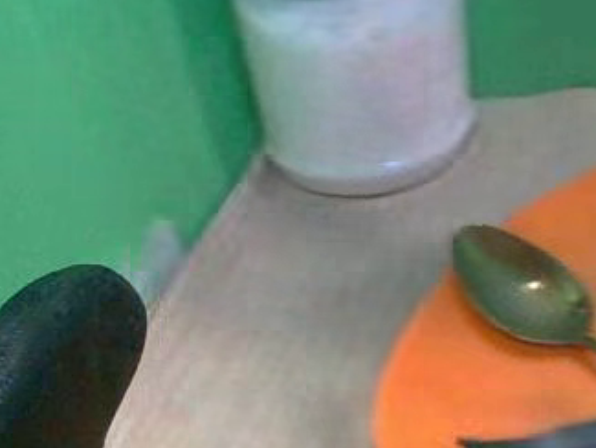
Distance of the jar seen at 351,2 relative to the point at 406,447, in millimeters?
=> 190
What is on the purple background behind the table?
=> The background isn't purple; it is green, and nothing clearly stands out on it.
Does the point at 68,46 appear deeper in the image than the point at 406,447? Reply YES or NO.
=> YES.
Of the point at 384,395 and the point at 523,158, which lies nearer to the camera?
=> point at 384,395
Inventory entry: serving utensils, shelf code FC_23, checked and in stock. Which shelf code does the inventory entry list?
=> FC_23
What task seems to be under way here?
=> The gripper seems to be working around a tabletop, possibly to pick up the spoon or the container, though the exact goal isn't clear.
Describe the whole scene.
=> A whitish, cloudy-looking container stands on a greyish-beige surface in front of a green background. On the right, a shiny spoon lies on a curved orange item, and a dark, rounded gripper finger shows at the lower left. Part of another dark object is visible at the bottom right.
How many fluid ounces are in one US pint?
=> 16 US fluid ounces
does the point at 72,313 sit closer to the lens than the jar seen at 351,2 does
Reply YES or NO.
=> YES.
